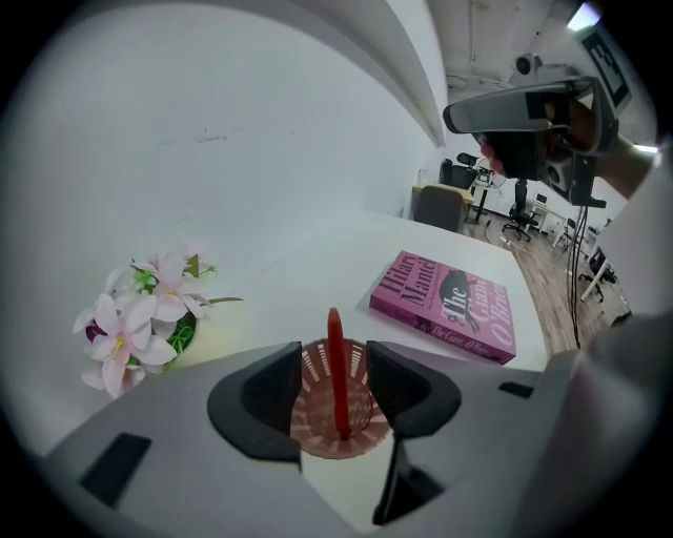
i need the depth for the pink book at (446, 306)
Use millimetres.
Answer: 213 millimetres
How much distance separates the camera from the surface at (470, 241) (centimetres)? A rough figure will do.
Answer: 44 centimetres
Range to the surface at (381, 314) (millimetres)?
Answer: 245 millimetres
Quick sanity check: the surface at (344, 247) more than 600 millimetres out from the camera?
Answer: no
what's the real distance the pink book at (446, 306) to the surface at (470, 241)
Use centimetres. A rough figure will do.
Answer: 39 centimetres
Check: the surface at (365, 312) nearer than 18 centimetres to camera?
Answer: no
